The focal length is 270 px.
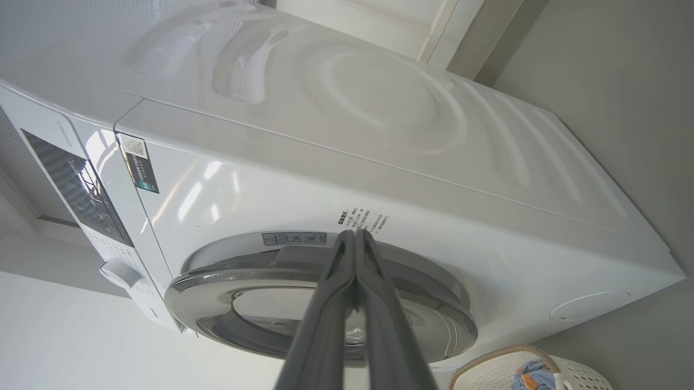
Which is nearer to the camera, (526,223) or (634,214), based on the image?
(526,223)

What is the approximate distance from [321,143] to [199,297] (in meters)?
0.240

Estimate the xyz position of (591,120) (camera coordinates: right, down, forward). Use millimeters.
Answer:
(493, -148, 517)

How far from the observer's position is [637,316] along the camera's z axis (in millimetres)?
380

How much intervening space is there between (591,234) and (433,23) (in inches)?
31.86

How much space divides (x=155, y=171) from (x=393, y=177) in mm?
216

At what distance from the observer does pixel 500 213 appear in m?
0.267

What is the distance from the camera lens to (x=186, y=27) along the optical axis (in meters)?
0.349

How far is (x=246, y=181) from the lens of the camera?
0.746 ft

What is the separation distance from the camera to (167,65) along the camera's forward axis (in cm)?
28.3

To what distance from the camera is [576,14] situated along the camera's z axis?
600mm

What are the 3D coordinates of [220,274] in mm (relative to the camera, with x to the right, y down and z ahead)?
(-126, 82, 274)

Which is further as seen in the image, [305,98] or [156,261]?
[156,261]

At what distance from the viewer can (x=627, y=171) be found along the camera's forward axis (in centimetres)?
43.2

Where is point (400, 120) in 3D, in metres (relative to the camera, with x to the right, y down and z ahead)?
(0.069, -0.090, 0.329)

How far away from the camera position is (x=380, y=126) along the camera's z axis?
0.308m

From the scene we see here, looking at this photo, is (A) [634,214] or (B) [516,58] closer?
(A) [634,214]

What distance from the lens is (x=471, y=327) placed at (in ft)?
1.008

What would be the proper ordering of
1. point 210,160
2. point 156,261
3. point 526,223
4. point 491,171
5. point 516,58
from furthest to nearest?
point 516,58, point 156,261, point 491,171, point 526,223, point 210,160

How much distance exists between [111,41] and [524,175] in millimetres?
506

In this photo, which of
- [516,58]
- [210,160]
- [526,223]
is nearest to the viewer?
[210,160]

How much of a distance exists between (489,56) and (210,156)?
0.878 meters

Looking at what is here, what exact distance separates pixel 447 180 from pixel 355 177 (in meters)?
0.102
